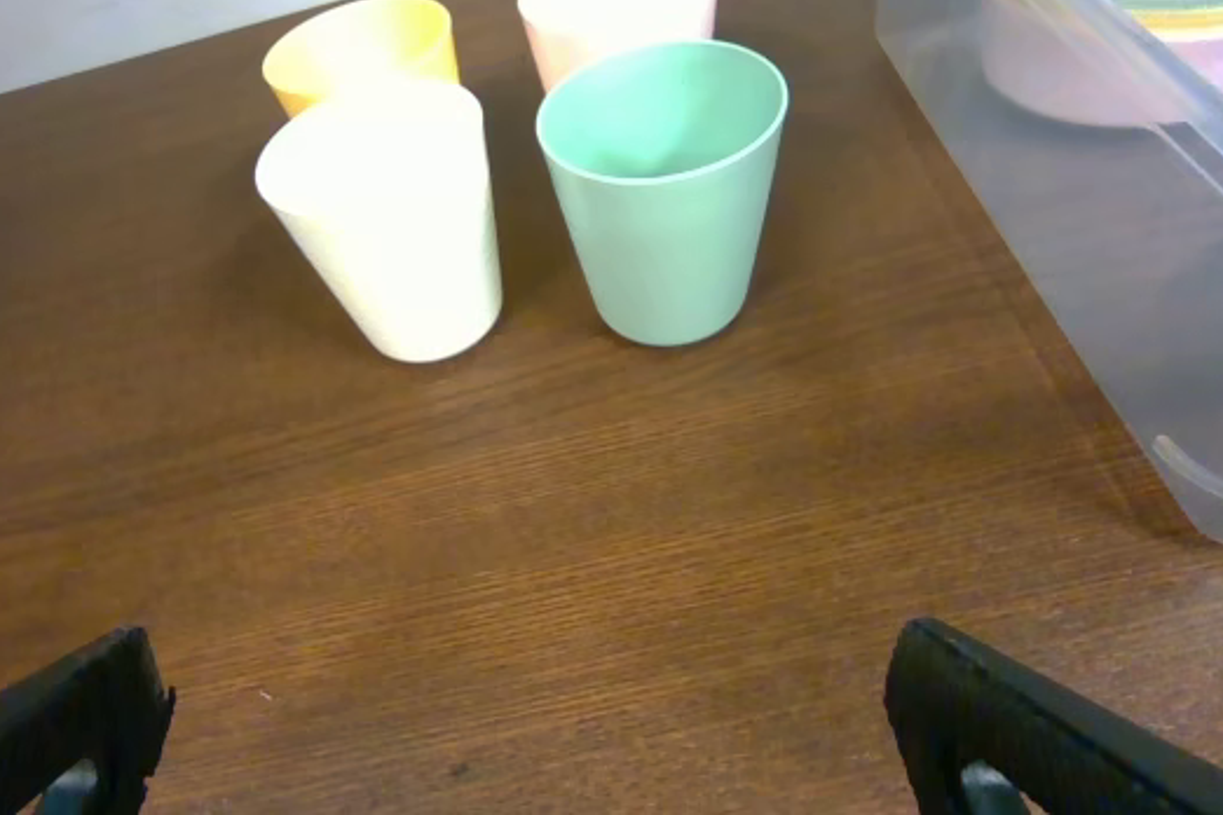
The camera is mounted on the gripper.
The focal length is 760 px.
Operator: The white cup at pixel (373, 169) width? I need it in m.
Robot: It's about 0.067 m across.
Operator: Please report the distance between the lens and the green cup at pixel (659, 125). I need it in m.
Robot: Its depth is about 0.273 m.
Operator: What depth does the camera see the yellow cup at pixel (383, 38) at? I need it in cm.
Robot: That's 32.7 cm.
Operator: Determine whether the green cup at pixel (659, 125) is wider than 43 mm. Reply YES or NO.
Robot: YES
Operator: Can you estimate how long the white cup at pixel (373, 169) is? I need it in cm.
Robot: 9.6 cm, roughly.
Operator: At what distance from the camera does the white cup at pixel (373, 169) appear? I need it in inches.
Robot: Somewhere near 11.1 in.
